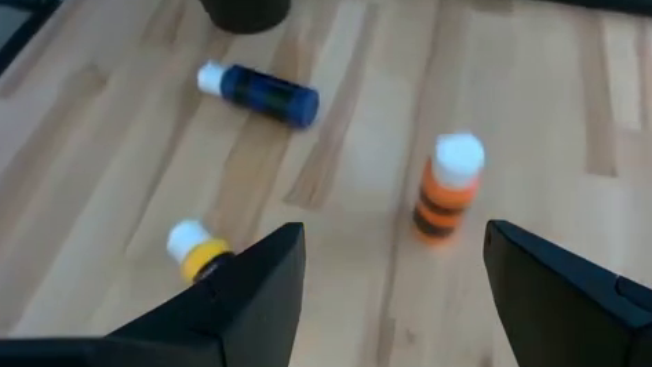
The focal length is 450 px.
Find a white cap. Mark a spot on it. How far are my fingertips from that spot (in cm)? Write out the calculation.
Where the fingertips would meet: pixel (408, 246), depth ≈ 10.9 cm
White cap: pixel (458, 157), depth ≈ 24.8 cm
Ahead = object depth - fingertip depth = 24.8 - 10.9 = 13.9 cm
Right of the fingertips ≈ 4.1 cm
Down from the fingertips ≈ -2.5 cm
Total distance = sqrt(ahead^2 + right^2 + down^2) = sqrt(13.9^2 + 4.1^2 + (-2.5)^2) = 14.7 cm
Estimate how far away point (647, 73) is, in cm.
41.6
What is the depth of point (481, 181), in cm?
35.4
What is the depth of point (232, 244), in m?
0.324
